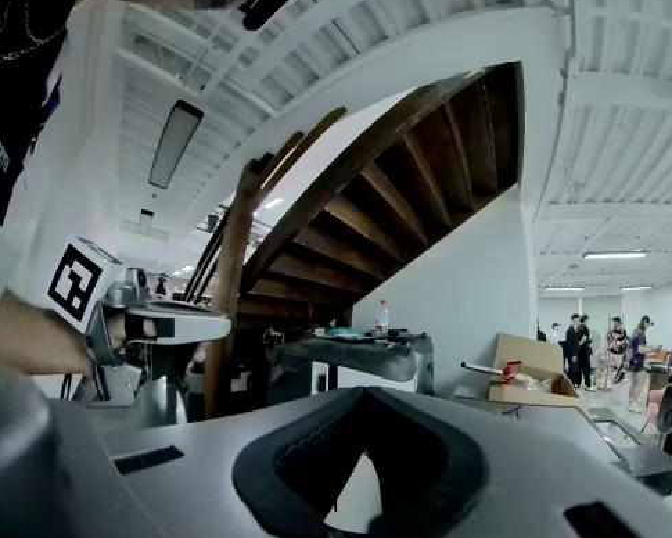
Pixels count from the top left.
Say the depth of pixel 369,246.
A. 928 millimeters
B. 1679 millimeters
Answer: B.
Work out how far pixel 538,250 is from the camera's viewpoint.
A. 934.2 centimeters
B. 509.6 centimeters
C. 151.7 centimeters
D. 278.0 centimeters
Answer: D.
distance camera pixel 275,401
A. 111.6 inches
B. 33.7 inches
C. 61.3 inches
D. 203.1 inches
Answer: B.
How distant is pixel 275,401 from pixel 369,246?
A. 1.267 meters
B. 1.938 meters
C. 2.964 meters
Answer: A.
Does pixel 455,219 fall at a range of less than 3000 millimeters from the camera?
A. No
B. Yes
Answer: B.
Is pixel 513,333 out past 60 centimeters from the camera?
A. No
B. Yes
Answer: B.
